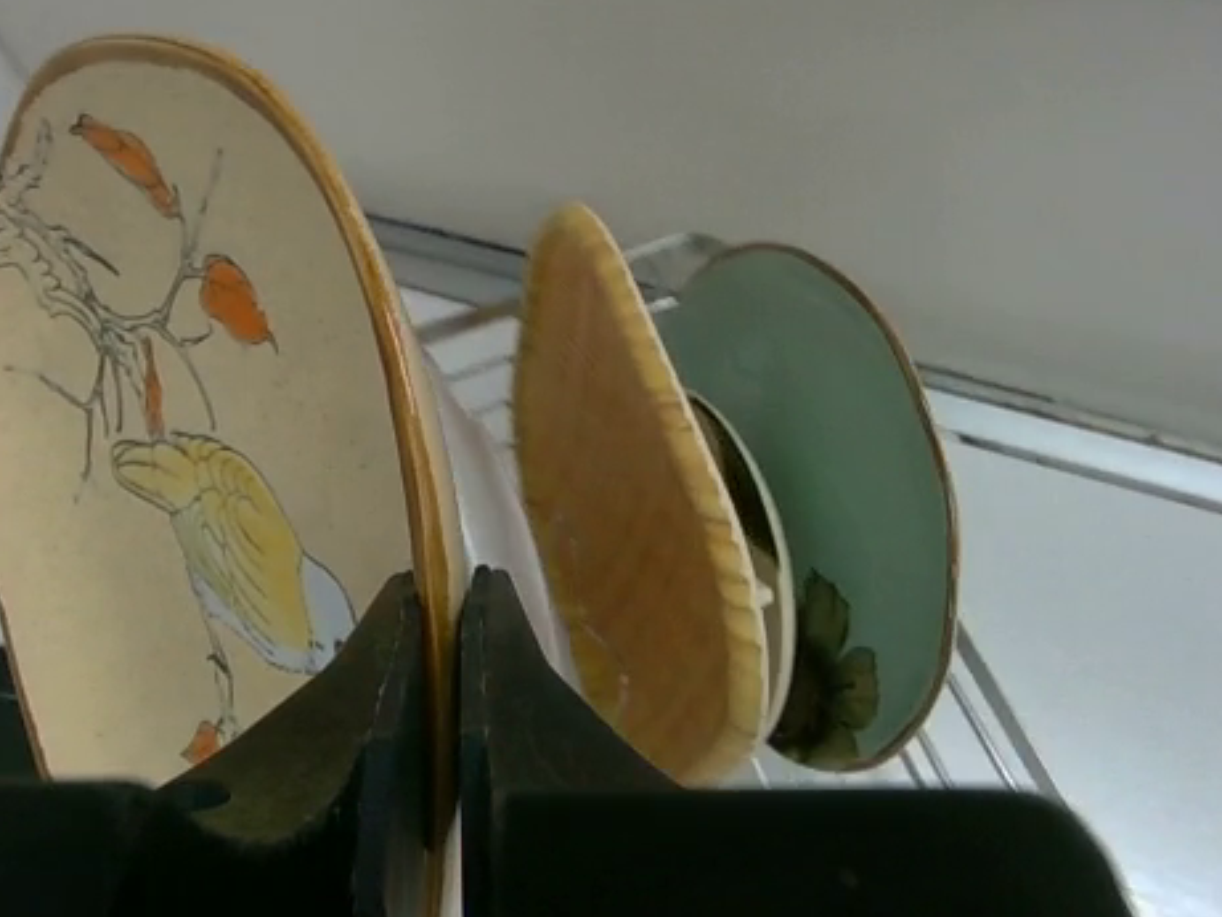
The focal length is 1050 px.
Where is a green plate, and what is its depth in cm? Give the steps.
Pixel: (770, 332)
Edges: (762, 244), (896, 748)
Size in the image = √((896 − 762)² + (748 − 244)²) = 522 px
Actual size ≈ 17.3 cm
Depth = focal length × actual size ÷ size in the image = 1050 × 17.3 ÷ 522 = 34.8 cm
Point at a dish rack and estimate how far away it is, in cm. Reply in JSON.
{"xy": [971, 743], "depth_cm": 44.5}
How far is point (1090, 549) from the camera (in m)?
0.482
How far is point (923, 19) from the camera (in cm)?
38.4
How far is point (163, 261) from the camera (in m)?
0.191
